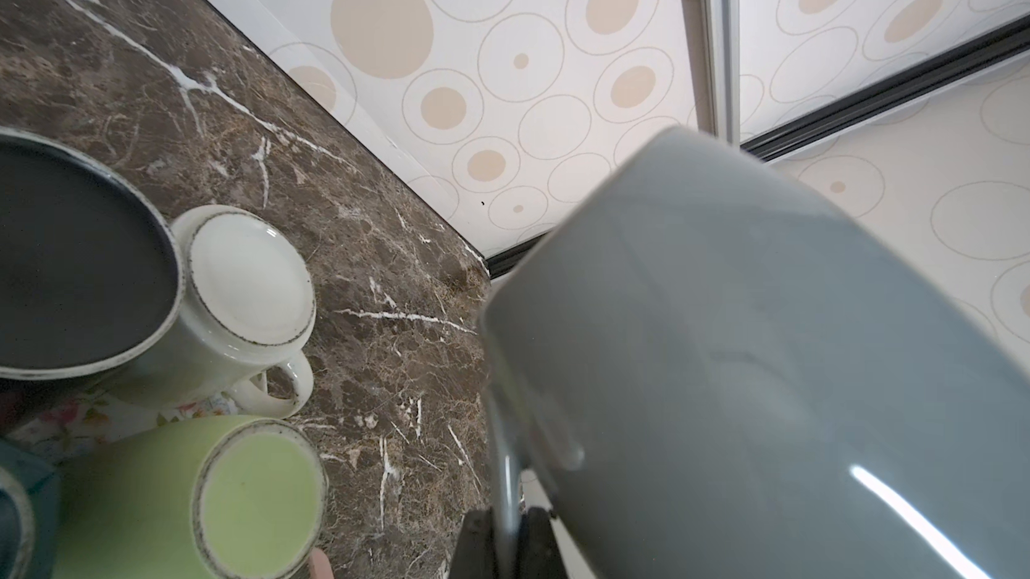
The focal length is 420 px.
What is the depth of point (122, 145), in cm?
25.7
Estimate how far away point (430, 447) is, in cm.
43.6
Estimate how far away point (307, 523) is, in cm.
17.1
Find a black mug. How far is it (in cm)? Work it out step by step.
Position in the image: (49, 274)
Edge pixels: (50, 140), (50, 405)
Span in the image = 405 − 140 = 265 px
Physical span ≈ 8.3 cm
Depth = focal length × physical span ÷ span in the image = 420 × 8.3 ÷ 265 = 13.2 cm
